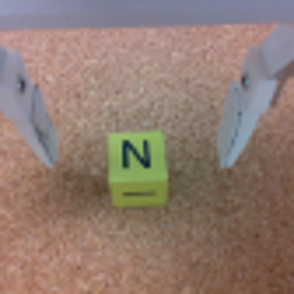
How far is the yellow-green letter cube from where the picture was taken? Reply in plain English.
The camera sees the yellow-green letter cube at a depth of 21.2 centimetres.

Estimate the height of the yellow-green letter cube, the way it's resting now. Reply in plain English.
The yellow-green letter cube rises 3.7 centimetres from the tabletop.

